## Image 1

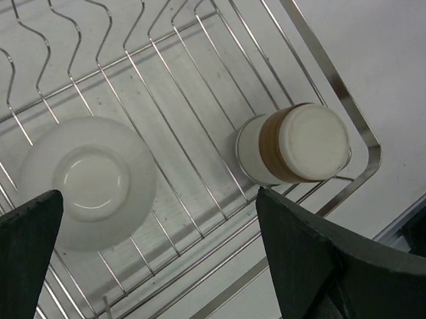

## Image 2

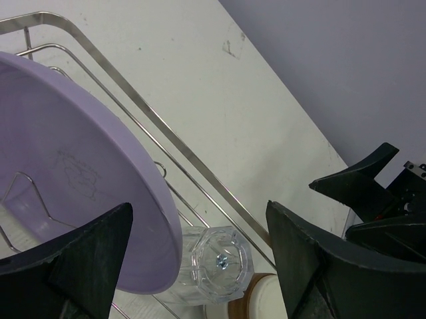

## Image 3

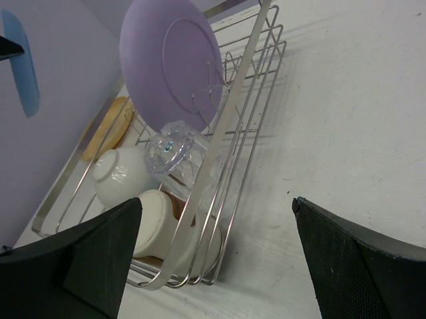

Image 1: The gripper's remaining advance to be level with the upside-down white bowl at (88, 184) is 5.4 centimetres.
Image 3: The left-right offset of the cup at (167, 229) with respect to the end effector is 4.2 centimetres left.
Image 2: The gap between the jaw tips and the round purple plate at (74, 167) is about 10.5 centimetres.
